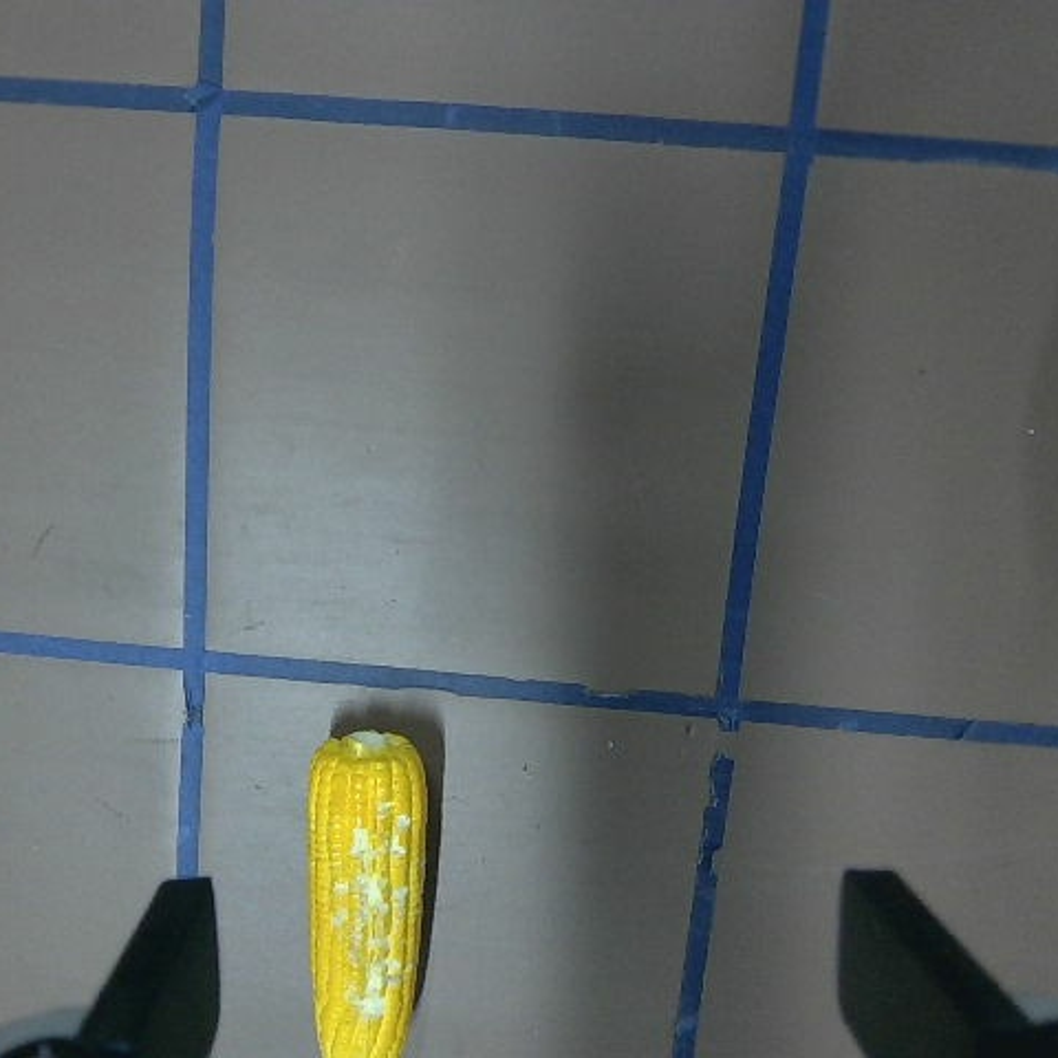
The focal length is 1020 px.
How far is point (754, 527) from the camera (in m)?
0.43
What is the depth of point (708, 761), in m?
0.45
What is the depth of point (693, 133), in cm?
40.6
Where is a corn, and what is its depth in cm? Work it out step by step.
Position in the image: (369, 772)
Opposite edges: (311, 894), (422, 894)
Apparent span = 422 - 311 = 111 px
True span ≈ 4.6 cm
Depth = focal length · true span / apparent span = 1020 · 4.6 / 111 = 42.3 cm
